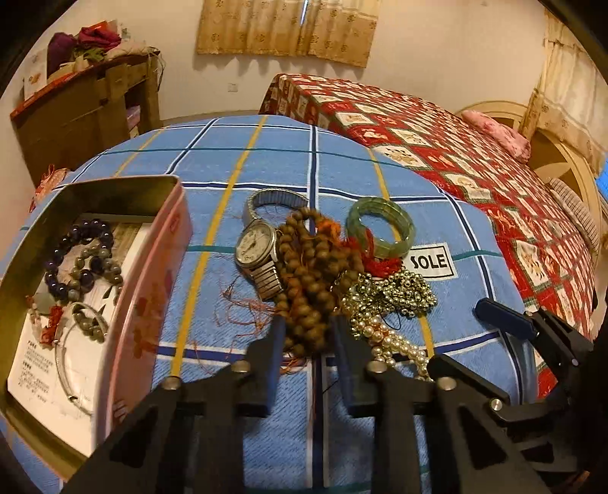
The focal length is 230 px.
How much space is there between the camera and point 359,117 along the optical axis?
471mm

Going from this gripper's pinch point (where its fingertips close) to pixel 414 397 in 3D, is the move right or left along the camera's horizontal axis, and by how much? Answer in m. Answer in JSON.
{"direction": "right", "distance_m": 0.036}

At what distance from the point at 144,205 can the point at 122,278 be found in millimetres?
68

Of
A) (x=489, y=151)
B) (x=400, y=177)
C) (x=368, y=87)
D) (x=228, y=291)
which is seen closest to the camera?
(x=228, y=291)

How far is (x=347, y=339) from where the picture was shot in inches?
3.88

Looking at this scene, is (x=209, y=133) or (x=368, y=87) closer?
(x=209, y=133)

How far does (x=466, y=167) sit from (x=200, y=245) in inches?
20.63

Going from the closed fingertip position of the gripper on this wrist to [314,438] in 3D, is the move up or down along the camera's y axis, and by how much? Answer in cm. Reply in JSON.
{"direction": "down", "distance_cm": 5.6}

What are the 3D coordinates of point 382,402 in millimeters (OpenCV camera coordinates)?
(24, 44, 61)

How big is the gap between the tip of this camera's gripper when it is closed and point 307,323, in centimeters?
1.1

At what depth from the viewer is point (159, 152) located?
230mm

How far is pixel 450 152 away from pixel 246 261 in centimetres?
54.2

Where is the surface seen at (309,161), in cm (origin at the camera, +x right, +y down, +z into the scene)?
(0.3, -11.3, 24.8)

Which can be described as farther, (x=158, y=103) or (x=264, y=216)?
(x=158, y=103)

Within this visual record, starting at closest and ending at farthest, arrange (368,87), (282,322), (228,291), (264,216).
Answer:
1. (282,322)
2. (228,291)
3. (264,216)
4. (368,87)

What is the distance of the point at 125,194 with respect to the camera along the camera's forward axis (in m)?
0.149

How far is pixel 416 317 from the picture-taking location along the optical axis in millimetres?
151

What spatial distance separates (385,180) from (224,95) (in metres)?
2.057

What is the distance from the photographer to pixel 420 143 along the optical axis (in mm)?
416

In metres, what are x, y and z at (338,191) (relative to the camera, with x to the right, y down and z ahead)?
(0.032, -0.069, 0.222)

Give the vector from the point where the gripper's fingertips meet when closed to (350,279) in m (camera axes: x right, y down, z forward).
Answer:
(0.028, -0.024, 0.012)

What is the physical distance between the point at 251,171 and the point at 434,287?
0.203 m

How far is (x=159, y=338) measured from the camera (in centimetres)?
11.4

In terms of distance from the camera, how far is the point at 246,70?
4.698ft

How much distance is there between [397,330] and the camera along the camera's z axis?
143 mm

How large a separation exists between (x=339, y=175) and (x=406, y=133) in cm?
34.2
